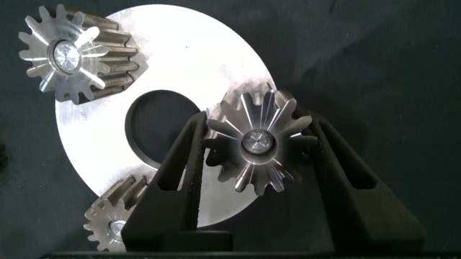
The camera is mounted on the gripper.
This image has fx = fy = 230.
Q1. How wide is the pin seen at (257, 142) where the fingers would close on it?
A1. 13 millimetres

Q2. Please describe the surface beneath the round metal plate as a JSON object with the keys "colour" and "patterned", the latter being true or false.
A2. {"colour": "black", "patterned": false}

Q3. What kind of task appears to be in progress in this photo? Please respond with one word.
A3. Assembly

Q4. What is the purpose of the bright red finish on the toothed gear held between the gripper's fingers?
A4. The gear held between the gripper's fingers is silver, not bright red.

